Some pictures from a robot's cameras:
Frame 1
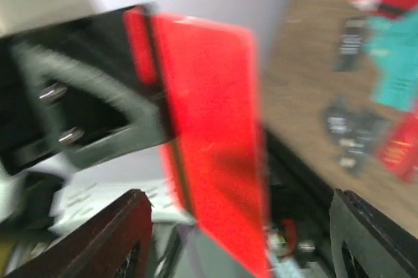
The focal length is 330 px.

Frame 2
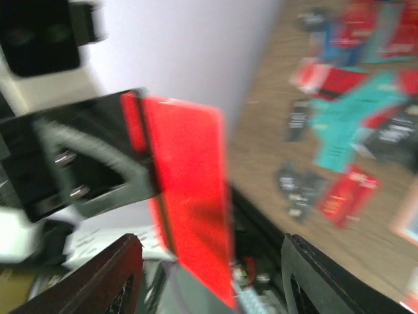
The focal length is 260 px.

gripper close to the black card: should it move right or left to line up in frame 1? Right
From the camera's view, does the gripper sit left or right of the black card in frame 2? Left
